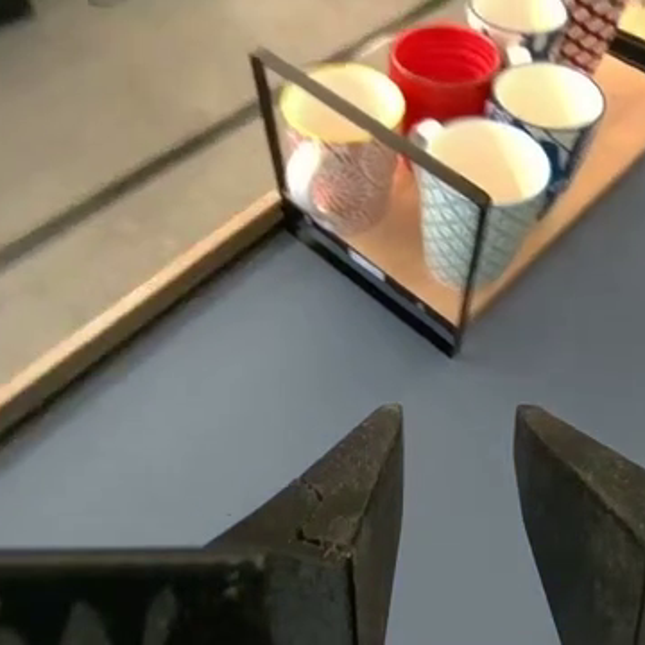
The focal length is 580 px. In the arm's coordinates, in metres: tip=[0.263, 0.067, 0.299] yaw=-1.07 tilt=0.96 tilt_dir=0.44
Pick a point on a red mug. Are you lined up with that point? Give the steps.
Red mug: pixel (445, 63)
Going straight down, the gripper lands at: (383, 641)
Offset right in the image ≈ 0.035 m
Offset up in the image ≈ 0.413 m
Image right, in the arm's axes = (cos(yaw), sin(yaw)) = (cos(-1.07), sin(-1.07)) = (0.480, -0.877)
Image up, in the arm's axes = (-sin(yaw), cos(yaw)) = (0.877, 0.480)
Move = offset right × image right + offset up × image up = 0.035 × (0.480, -0.877) + 0.413 × (0.877, 0.480) = (0.379, 0.168) m
Target = tip + move = (0.263, 0.067) + (0.379, 0.168) = (0.642, 0.235) m
Length of the move = √(0.379² + 0.168²) = 0.415 m
Lined up (within 0.02 m)? 0.415 ≥ 0.02, so no
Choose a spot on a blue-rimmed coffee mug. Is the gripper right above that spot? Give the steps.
Blue-rimmed coffee mug: pixel (549, 99)
Going straight down, the gripper lands at: (383, 641)
Offset right in the image ≈ 0.106 m
Offset up in the image ≈ 0.336 m
Image right, in the arm's axes = (cos(yaw), sin(yaw)) = (cos(-1.07), sin(-1.07)) = (0.480, -0.877)
Image up, in the arm's axes = (-sin(yaw), cos(yaw)) = (0.877, 0.480)
Move = offset right × image right + offset up × image up = 0.106 × (0.480, -0.877) + 0.336 × (0.877, 0.480) = (0.346, 0.068) m
Target = tip + move = (0.263, 0.067) + (0.346, 0.068) = (0.609, 0.135) m
Length of the move = √(0.346² + 0.068²) = 0.353 m
Lined up (within 0.02 m)? 0.353 ≥ 0.02, so no
